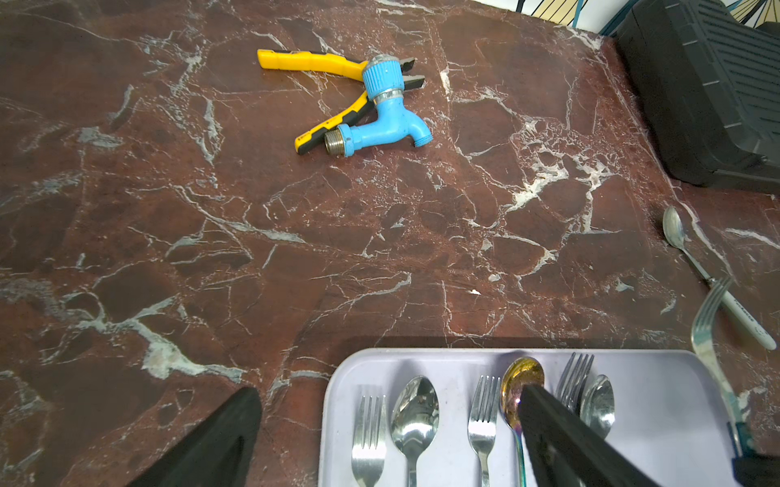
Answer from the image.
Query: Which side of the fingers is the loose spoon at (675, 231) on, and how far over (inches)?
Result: right by 13.6 in
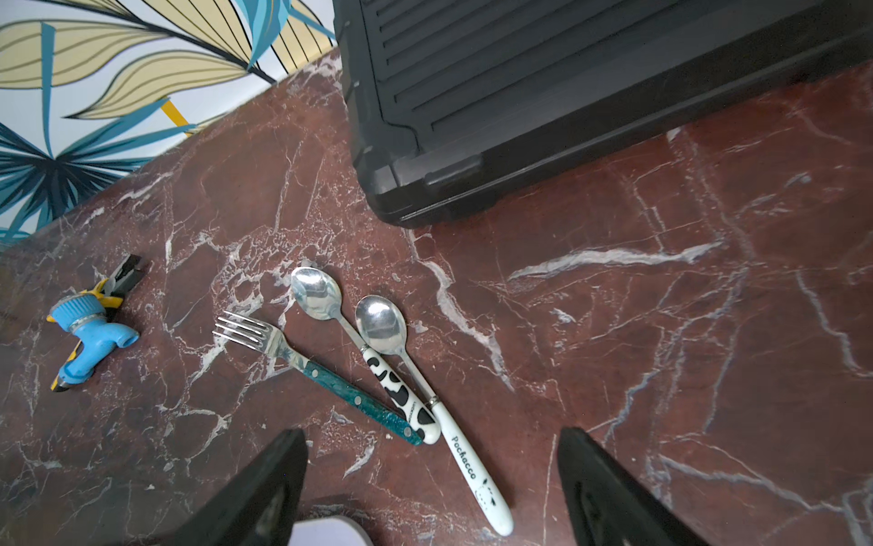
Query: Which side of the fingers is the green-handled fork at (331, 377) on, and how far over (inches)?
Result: left by 3.3 in
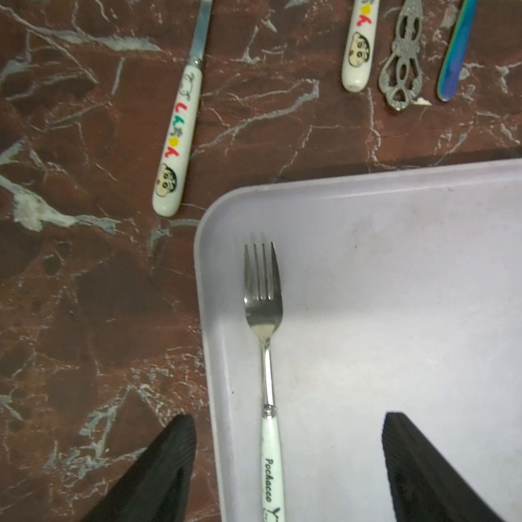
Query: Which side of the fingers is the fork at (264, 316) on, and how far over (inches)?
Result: left by 0.6 in
